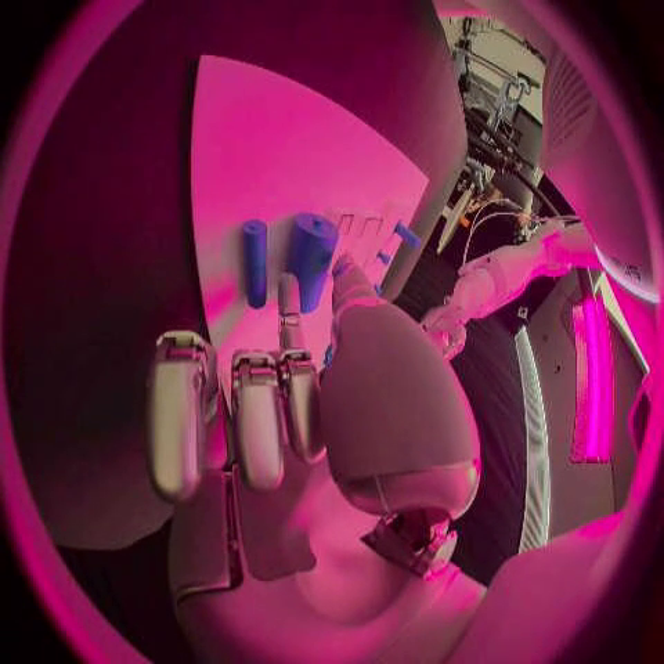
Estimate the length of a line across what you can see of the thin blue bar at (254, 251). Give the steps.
Actual size: about 5.1 cm
Edges: (254, 220), (254, 309)
Apparent size = 309 - 220 = 89 px
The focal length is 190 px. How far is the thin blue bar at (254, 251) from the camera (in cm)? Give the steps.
Depth = focal length * actual size / apparent size = 190 * 5.1 / 89 = 10.9 cm
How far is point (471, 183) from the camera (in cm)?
98.4
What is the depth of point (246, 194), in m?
0.09
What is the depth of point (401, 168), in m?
0.20
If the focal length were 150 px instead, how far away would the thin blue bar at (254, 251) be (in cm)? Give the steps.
Depth = focal length * actual size / apparent size = 150 * 5.1 / 89 = 8.6 cm
